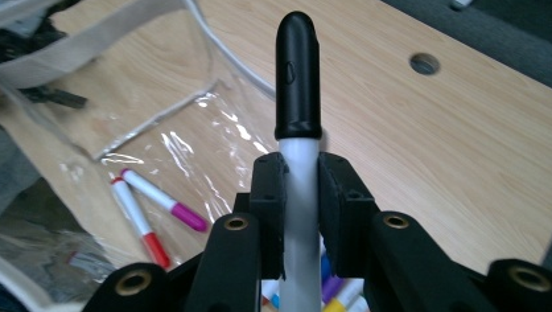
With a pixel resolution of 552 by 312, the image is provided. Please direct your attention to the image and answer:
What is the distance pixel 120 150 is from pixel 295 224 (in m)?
0.37

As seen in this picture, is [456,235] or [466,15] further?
[466,15]

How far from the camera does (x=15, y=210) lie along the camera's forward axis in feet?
1.34

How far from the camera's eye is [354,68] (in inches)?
17.94

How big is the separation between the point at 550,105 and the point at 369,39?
285 mm

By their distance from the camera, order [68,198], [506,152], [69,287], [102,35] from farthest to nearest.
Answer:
[506,152] → [68,198] → [69,287] → [102,35]

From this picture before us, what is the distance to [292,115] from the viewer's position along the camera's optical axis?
0.350 ft

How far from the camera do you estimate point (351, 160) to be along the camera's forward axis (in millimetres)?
384

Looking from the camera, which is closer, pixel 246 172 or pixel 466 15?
pixel 246 172

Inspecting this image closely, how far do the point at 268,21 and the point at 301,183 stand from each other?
1.550ft

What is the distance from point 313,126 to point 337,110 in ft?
1.07

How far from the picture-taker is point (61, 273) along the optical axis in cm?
34.4

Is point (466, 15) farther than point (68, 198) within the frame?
Yes

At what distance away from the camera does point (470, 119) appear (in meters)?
0.41

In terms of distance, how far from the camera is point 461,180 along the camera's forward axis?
371 mm

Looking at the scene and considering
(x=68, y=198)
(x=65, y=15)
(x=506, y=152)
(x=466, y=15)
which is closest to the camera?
(x=68, y=198)

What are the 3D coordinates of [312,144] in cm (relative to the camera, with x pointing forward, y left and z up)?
(10.6, -1.3, 0.4)

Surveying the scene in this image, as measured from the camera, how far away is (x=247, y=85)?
0.44 metres

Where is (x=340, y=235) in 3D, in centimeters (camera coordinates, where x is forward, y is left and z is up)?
(7.6, -1.7, -2.1)

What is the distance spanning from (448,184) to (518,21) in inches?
63.60

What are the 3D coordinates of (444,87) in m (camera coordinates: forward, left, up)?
(0.440, -0.259, 0.105)

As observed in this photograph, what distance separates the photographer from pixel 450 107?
42.3 cm

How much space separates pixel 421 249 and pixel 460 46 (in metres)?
0.54
